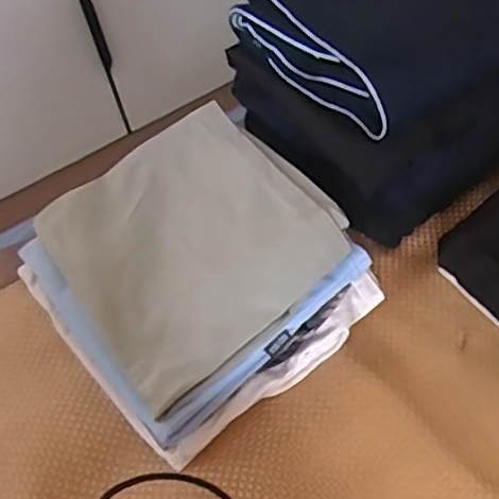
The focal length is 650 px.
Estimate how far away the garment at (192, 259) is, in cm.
58.6
